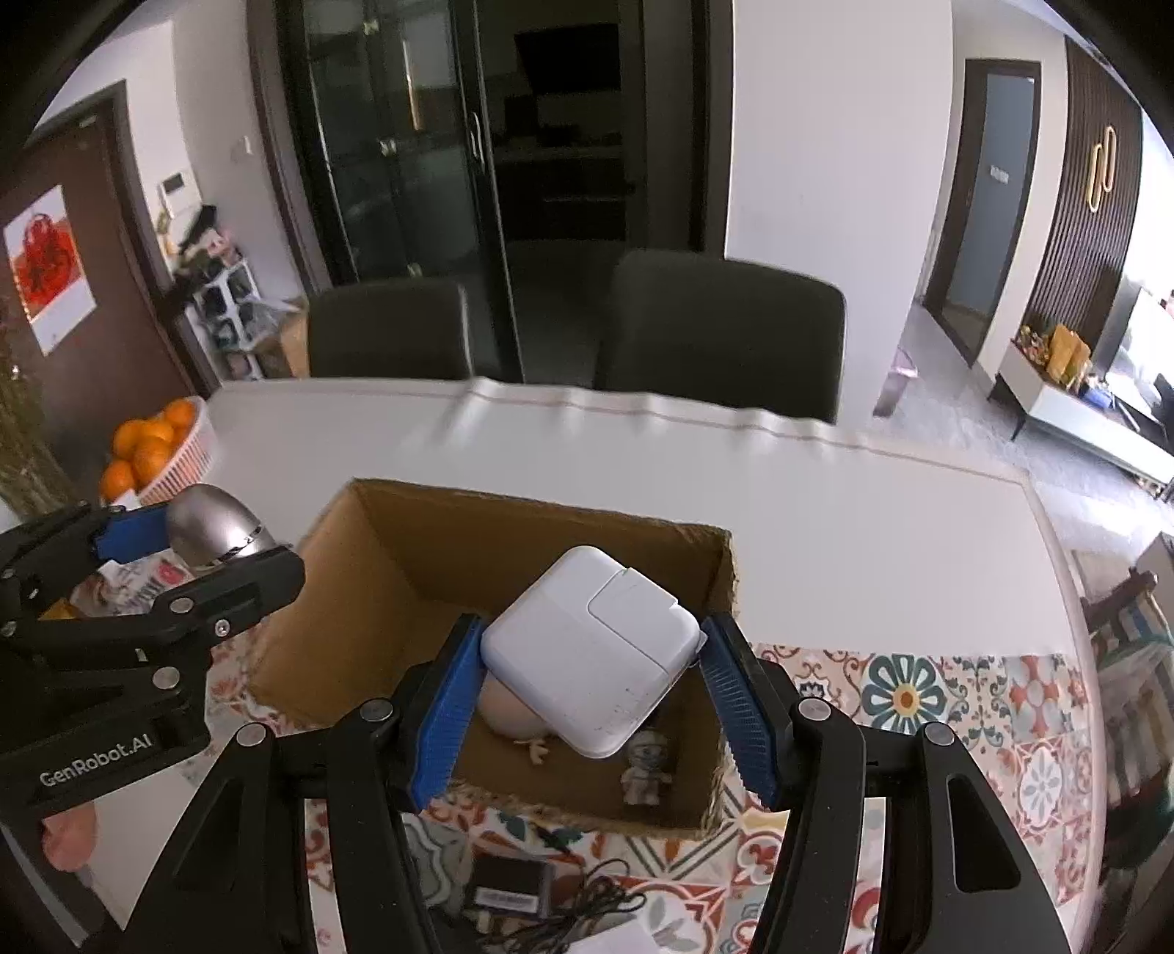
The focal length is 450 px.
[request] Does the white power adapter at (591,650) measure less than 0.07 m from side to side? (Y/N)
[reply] Y
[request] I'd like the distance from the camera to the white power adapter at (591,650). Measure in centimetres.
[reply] 10.3 cm
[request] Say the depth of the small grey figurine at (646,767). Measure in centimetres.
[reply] 25.4 cm
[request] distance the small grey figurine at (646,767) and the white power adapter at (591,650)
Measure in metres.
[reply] 0.205 m
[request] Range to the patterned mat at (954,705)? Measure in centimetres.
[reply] 27.0 cm
